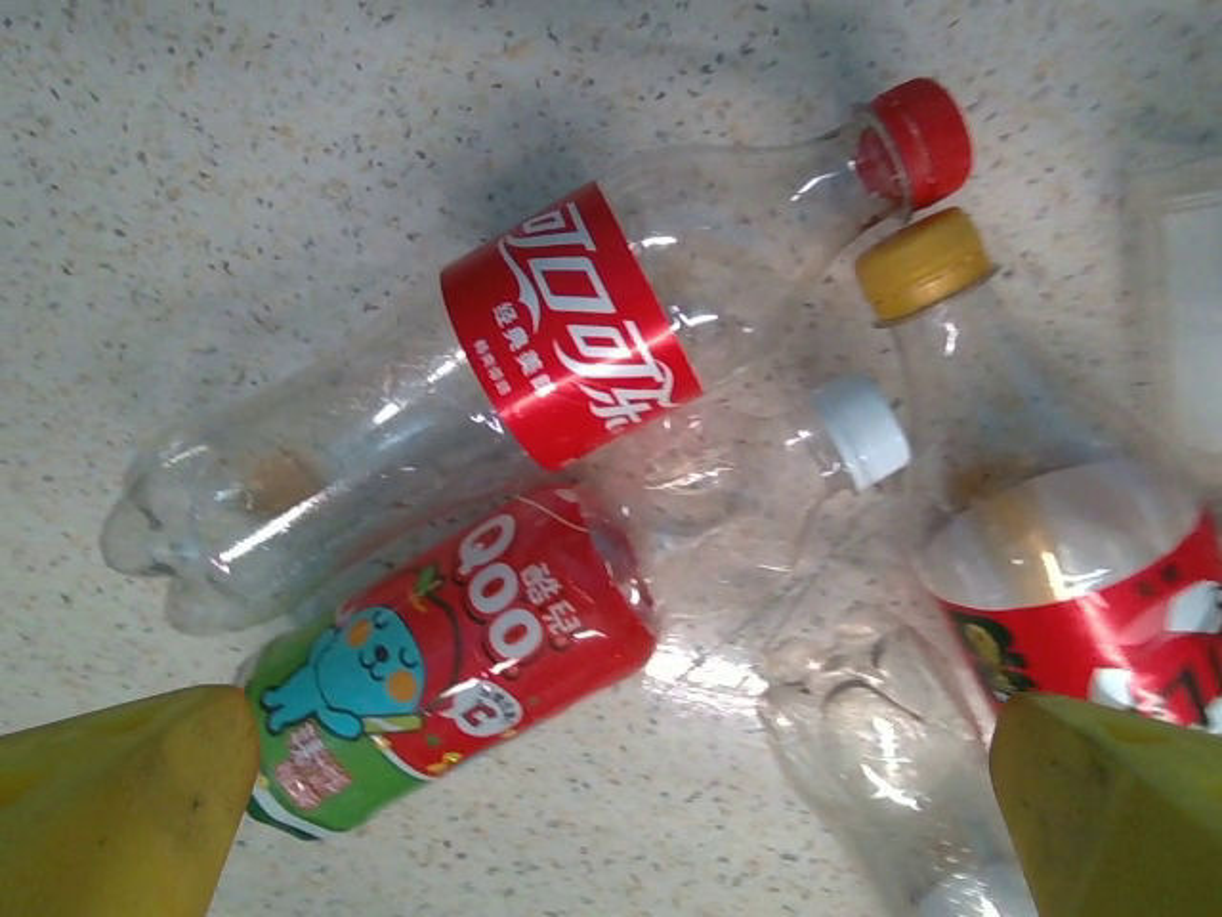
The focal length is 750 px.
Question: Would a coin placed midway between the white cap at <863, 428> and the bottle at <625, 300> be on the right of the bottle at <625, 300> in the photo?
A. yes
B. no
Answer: A

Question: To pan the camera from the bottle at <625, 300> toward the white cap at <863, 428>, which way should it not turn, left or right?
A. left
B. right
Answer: A

